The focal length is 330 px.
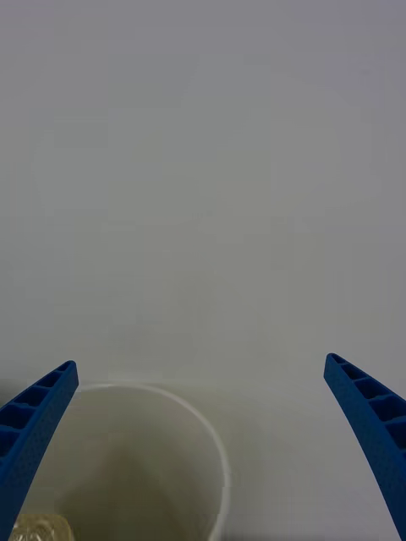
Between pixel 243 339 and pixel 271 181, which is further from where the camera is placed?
pixel 243 339

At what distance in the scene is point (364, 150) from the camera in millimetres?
285

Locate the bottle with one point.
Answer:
(35,526)

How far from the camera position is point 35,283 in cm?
31.9

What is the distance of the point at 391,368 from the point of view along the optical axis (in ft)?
1.142

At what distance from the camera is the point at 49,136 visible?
29.1 centimetres

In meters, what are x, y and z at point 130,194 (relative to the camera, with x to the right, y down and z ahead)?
(-0.061, -0.069, 0.295)

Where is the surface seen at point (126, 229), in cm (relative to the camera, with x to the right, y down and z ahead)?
(-6.6, -4.0, 30.2)

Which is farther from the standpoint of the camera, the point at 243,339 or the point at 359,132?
the point at 243,339

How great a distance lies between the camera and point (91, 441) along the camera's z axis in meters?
0.356

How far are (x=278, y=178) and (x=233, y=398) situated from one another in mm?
233

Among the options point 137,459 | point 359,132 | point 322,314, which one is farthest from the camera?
point 137,459

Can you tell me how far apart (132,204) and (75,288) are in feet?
0.326

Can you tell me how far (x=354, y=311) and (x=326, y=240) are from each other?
8.1 centimetres

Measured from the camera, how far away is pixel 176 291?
1.053ft

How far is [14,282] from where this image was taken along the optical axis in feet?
1.043

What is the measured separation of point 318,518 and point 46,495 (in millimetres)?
335

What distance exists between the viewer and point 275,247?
30.6 cm
